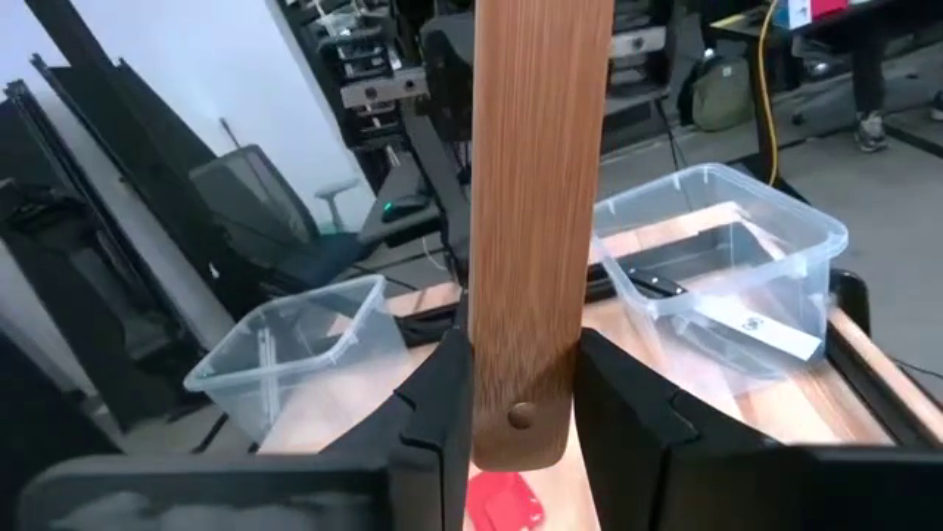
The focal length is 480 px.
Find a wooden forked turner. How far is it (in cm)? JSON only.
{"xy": [541, 37], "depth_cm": 7.7}
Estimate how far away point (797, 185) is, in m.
2.338
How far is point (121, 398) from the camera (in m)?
2.796
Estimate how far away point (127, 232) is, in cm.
265.6
